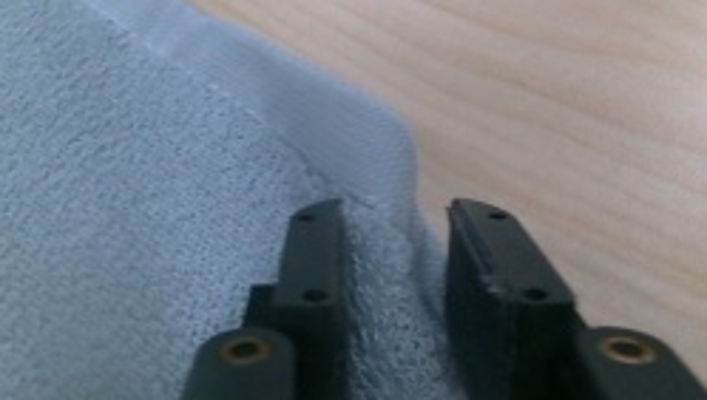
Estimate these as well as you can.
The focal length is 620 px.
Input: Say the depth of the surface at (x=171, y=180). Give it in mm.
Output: 109 mm
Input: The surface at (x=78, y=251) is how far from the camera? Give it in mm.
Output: 99 mm
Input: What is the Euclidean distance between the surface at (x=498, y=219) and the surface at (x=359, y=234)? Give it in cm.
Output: 2.2 cm
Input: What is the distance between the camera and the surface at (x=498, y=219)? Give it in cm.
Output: 9.1 cm
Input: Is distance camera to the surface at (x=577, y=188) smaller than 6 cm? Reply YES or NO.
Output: NO
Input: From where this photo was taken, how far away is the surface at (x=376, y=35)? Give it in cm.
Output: 15.2 cm
